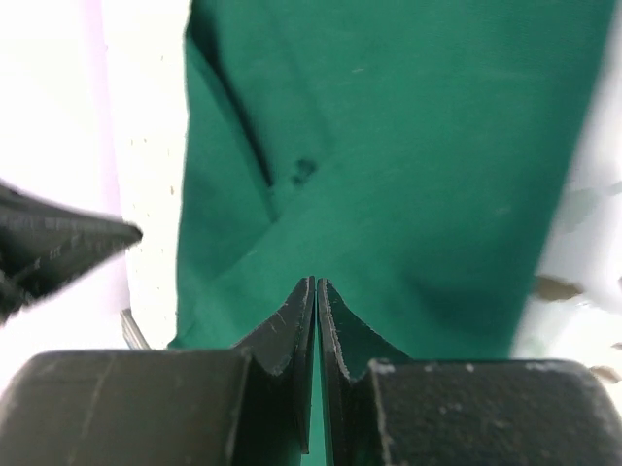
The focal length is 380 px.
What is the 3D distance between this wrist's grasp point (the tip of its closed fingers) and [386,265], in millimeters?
55

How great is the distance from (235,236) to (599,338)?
0.224m

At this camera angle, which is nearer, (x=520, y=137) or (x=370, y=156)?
(x=520, y=137)

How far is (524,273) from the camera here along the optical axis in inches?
6.12

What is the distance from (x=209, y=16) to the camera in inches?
11.32

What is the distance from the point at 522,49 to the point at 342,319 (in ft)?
0.384

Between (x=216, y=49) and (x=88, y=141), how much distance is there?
1.369ft

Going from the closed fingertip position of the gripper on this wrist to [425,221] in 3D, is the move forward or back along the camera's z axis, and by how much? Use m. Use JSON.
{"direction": "forward", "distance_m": 0.024}

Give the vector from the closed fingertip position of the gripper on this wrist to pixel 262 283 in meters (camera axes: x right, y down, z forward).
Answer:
(-0.035, 0.012, 0.102)

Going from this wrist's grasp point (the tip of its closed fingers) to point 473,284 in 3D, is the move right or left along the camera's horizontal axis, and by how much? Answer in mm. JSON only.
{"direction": "right", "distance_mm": 70}

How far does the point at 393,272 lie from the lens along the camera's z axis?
190 mm

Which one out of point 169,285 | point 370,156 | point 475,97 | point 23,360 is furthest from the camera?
point 23,360

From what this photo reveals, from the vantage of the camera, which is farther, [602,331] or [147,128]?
[147,128]

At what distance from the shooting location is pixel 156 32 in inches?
15.04

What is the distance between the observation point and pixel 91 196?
2.096ft

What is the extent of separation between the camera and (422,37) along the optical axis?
0.164 m

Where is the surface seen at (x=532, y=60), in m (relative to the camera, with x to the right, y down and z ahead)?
(0.075, -0.063, 0.134)

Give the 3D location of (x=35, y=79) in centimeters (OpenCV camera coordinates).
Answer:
(-38.8, -22.0, 51.8)

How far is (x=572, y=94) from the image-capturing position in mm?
128

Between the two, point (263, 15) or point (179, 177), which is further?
point (179, 177)

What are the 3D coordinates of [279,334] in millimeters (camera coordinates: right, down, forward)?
(-9, 22, 88)

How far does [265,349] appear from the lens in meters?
0.078

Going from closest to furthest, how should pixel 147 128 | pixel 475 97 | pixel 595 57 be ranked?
pixel 595 57, pixel 475 97, pixel 147 128

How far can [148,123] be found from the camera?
45.6 centimetres

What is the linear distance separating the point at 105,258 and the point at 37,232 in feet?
0.142

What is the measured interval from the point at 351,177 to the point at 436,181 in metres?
0.051

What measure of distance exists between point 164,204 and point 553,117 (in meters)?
0.433
